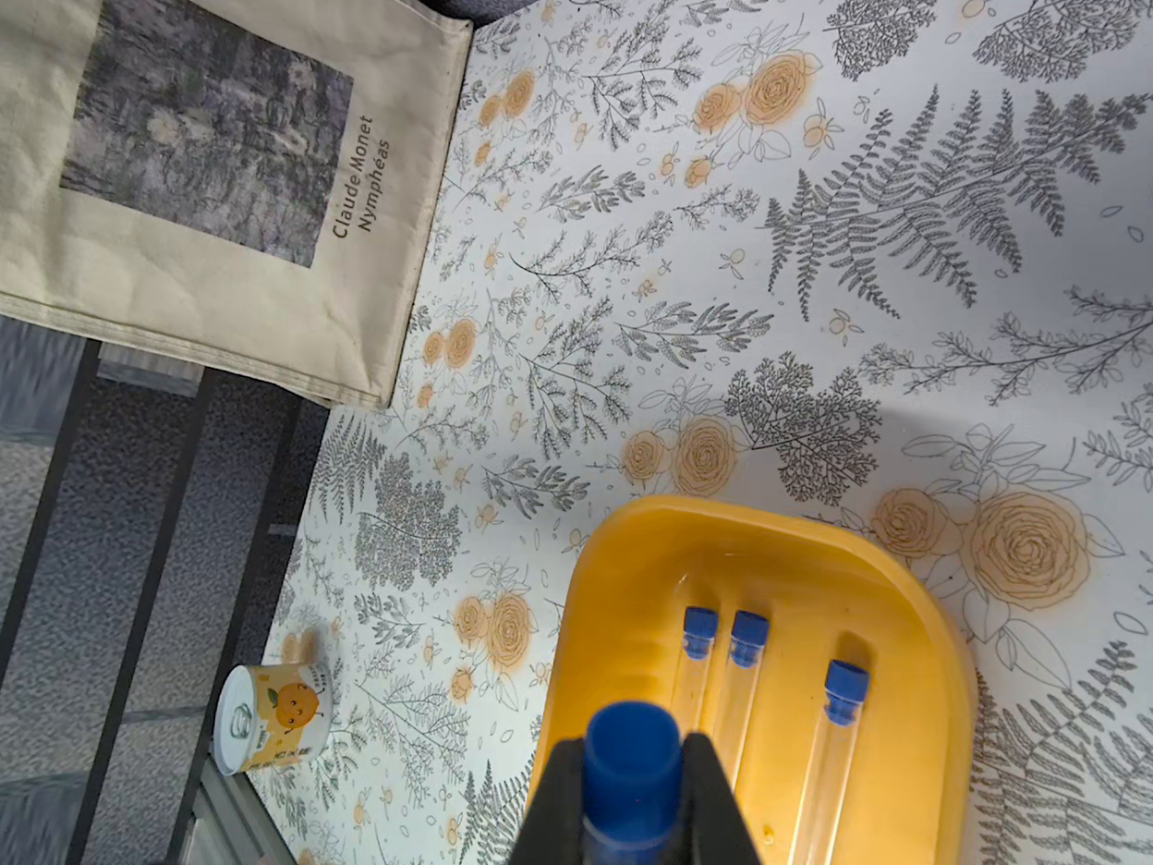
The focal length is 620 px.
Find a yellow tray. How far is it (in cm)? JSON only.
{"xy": [673, 554], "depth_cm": 29.6}
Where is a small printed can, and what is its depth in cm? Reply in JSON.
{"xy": [273, 716], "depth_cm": 48.2}
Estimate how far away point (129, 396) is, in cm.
58.0
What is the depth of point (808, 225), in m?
0.315
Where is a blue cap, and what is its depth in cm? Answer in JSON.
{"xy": [629, 739], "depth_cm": 8.6}
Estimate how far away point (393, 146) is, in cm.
56.0
